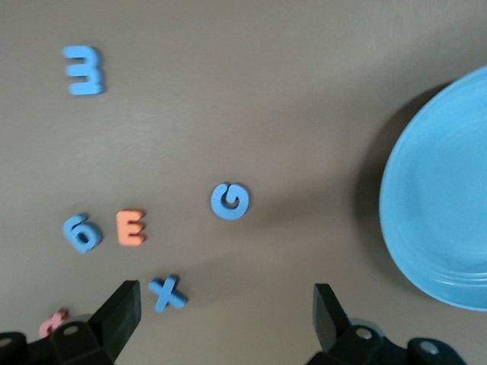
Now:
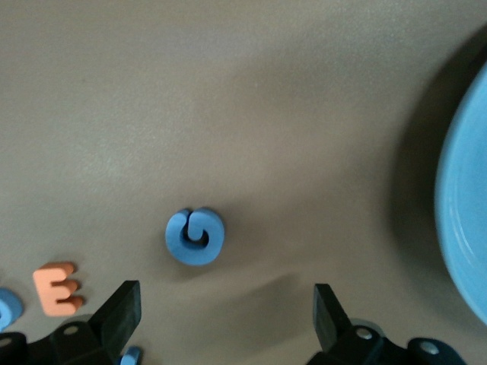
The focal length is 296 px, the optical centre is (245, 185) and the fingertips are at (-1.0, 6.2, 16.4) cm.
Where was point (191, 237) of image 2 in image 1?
[227, 200]
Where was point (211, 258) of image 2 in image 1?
[238, 216]
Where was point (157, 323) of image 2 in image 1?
[193, 259]
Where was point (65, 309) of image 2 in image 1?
[133, 241]
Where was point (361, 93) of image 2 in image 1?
[344, 124]
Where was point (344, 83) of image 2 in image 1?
[335, 116]
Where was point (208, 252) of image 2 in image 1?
[237, 212]
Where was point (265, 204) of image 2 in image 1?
[278, 186]
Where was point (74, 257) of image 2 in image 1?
[145, 206]
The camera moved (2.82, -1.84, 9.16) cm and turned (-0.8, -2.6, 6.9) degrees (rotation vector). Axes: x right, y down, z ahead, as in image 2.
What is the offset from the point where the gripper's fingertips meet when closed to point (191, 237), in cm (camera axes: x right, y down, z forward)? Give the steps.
Match in image 1: (227, 200)
Lens distortion: small
With the camera's turn undone = (227, 200) rotated by (0.8, 2.6, -6.9) degrees = (242, 197)
Disparity in x = 242 - 191 = 51 px
Pixels from centre = 242 - 245 = -3 px
Depth = (focal length × move right - pixels from centre × move ahead) / disparity = (296 × 2.82 - (-3) × 9.16) / 51 = (834.72 - (-27.48)) / 51 = 862.2 / 51 = 16.9 cm
Right of the camera = (x - centre x) × depth / focal length = (191 - 245) × 16.9 / 296 = -3.1 cm
Down from the camera = (y - centre y) × depth / focal length = (237 - 185) × 16.9 / 296 = 3.0 cm
From the fingertips = (right, down, depth) - fingertips = (-3.1, 3.0, 16.9) - (-1.0, 6.2, 16.4) = (-2.1, -3.2, 0.5) cm
Would closing now pinch that exact spot? no
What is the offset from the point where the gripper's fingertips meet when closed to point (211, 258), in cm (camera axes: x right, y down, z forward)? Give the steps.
Match in image 1: (238, 216)
Lens distortion: small
With the camera's turn undone = (238, 216) rotated by (0.8, 2.6, -6.9) degrees = (255, 212)
Disparity in y = 212 - 258 = -46 px
Pixels from centre = 212 - 185 = 27 px
Depth = (focal length × move down - pixels from centre × move ahead) / disparity = (296 × (-1.84) - 27 × 9.16) / (-46) = (-544.64 - 247.32) / (-46) = -791.96 / (-46) = 17.2 cm
Right of the camera = (x - centre x) × depth / focal length = (211 - 245) × 17.2 / 296 = -2.0 cm
Down from the camera = (y - centre y) × depth / focal length = (258 - 185) × 17.2 / 296 = 4.2 cm
From the fingertips = (right, down, depth) - fingertips = (-2.0, 4.2, 17.2) - (-1.0, 6.2, 16.4) = (-1.0, -2.0, 0.8) cm
Would closing now pinch that exact spot? no
